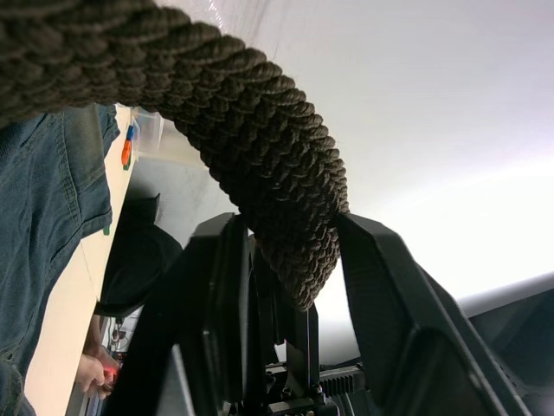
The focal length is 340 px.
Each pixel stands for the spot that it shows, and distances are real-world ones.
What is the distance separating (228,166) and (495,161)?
3.331 feet

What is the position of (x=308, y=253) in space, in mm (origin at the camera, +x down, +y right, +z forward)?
(13, 10, 100)

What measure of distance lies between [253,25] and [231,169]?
627 mm

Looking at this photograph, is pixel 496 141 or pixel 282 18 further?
pixel 496 141

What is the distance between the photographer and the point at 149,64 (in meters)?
0.065

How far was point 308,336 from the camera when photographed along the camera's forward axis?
6.41 inches

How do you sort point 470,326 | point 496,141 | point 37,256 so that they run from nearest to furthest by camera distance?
point 470,326 < point 37,256 < point 496,141

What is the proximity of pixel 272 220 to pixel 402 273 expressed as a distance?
41 millimetres

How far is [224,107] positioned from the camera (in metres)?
0.077

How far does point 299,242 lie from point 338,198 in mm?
17

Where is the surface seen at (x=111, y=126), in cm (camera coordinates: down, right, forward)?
(-8.8, -17.9, 37.1)

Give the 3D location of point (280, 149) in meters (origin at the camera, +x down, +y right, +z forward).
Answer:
(-0.014, 0.001, 0.084)

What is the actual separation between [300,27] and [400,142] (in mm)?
383

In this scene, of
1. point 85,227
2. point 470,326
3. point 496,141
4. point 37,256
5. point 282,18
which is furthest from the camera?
point 496,141

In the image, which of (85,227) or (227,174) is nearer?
(227,174)

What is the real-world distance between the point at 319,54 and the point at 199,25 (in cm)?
67.1

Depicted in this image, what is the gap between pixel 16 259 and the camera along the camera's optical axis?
8.15 inches

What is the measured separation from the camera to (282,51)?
66.2 centimetres

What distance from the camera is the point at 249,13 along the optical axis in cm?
60.4

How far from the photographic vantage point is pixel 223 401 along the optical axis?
0.065 meters

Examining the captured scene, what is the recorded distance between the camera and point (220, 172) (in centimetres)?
8.9

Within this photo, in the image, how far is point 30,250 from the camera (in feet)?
0.743

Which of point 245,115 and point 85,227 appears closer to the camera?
point 245,115
